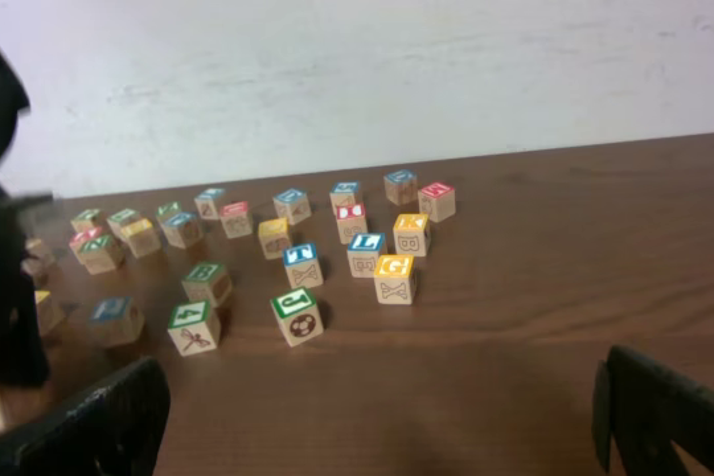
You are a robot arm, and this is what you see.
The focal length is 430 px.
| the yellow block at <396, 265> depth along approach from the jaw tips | 24.1 cm |
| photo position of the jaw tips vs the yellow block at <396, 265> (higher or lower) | Lower |
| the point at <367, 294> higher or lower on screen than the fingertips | Higher |
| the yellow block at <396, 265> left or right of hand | Right |
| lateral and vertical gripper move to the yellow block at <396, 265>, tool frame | 1.5 cm to the right and 9.8 cm down |
